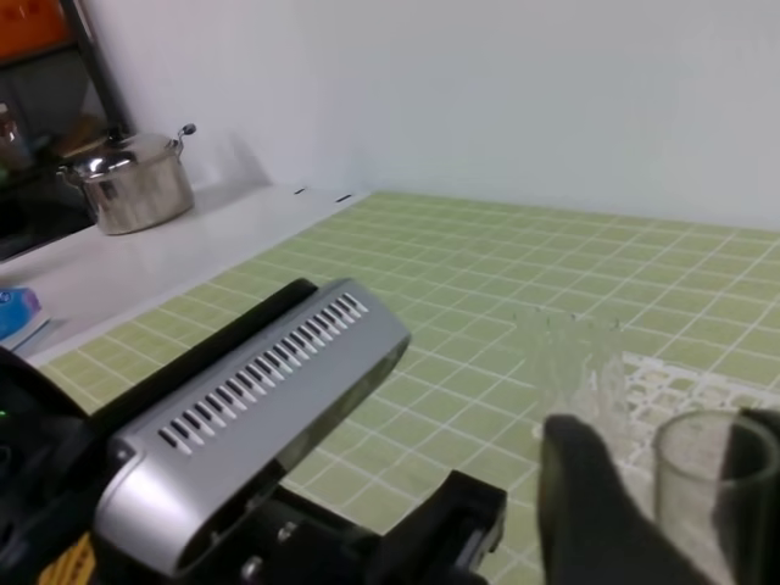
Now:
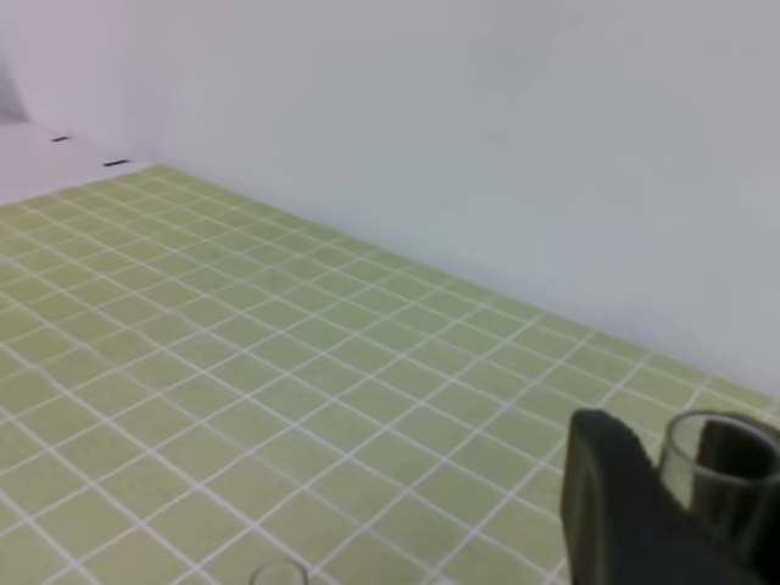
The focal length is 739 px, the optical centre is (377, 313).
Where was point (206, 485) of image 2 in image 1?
[470, 363]
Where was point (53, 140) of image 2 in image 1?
[295, 193]
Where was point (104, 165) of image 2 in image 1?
[337, 201]
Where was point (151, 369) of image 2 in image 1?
[415, 313]
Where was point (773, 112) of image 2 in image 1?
out of view
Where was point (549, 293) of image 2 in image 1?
[699, 208]
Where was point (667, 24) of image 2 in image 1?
out of view
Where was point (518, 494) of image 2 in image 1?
[683, 334]
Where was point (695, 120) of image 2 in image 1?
[774, 49]
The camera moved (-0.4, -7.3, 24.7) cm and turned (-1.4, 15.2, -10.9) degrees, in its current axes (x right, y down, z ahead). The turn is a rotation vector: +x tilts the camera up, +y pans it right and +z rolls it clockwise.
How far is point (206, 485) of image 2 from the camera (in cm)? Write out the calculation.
Same point in image 1: (470, 363)
Lens distortion: small
With the camera's turn undone = (470, 363) rotated by (1.4, -15.2, 10.9) degrees = (264, 343)
Shift in y = 343 - 485 = -142 px
Pixels from centre = 343 - 313 = 30 px
Depth = (focal length × move down - pixels from centre × move ahead) / shift = (739 × (-7.3) - 30 × 24.7) / (-142) = (-5394.7 - 741) / (-142) = -6135.7 / (-142) = 43.2 cm
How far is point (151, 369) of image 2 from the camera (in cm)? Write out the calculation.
Same point in image 1: (415, 313)
Lens distortion: small
With the camera's turn undone = (415, 313) rotated by (1.4, -15.2, 10.9) degrees = (219, 283)
Shift in y = 283 - 369 = -86 px
Pixels from centre = 283 - 313 = -30 px
Depth = (focal length × move down - pixels from centre × move ahead) / shift = (739 × (-7.3) - (-30) × 24.7) / (-86) = (-5394.7 - (-741)) / (-86) = -4653.7 / (-86) = 54.1 cm
